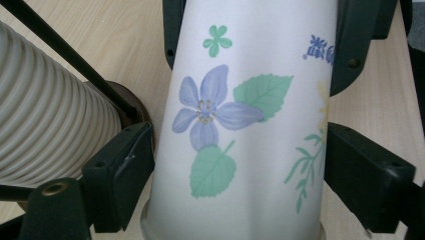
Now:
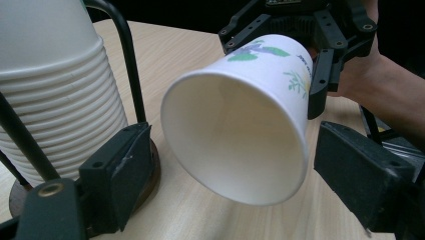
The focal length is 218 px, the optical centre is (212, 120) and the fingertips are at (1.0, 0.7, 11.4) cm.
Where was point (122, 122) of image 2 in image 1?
[74, 88]
